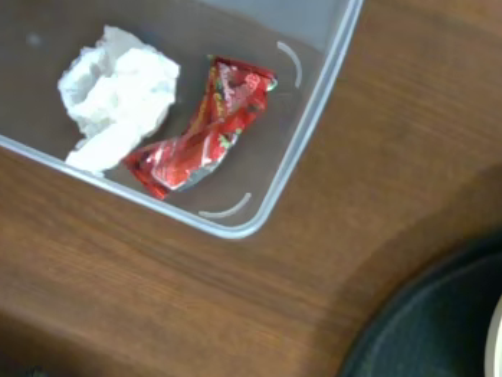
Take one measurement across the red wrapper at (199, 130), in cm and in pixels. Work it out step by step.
Actual size ~ 10.9 cm
Opposite edges: (147, 189), (255, 68)
Size in pixels = sqrt((255 - 147)**2 + (189 - 68)**2) = 162 px
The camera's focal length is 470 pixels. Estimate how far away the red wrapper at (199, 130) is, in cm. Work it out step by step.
Depth = focal length * actual size / size in pixels = 470 * 10.9 / 162 = 31.6 cm
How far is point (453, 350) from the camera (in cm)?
31.6
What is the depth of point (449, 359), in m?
0.315
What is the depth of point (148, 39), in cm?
34.9
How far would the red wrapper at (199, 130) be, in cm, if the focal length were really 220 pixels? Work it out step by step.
Depth = focal length * actual size / size in pixels = 220 * 10.9 / 162 = 14.8 cm
